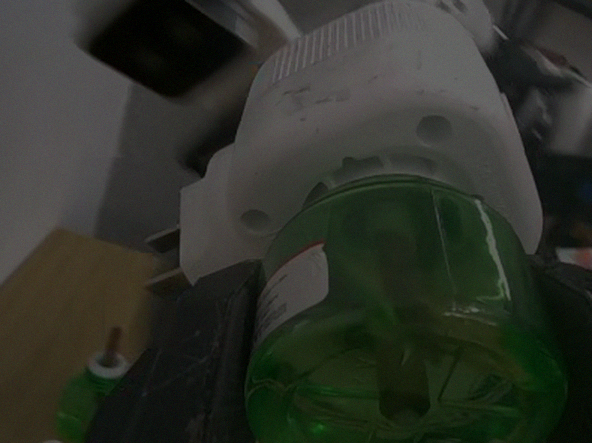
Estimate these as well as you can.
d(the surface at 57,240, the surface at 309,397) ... 54 centimetres
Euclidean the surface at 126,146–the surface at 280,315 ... 65 centimetres
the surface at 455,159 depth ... 9 centimetres
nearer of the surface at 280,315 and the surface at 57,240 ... the surface at 280,315
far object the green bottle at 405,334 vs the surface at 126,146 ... the surface at 126,146
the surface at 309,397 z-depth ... 7 centimetres
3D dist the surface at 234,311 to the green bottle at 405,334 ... 2 centimetres
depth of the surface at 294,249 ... 8 centimetres
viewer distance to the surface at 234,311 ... 8 centimetres
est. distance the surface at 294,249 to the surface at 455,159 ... 3 centimetres
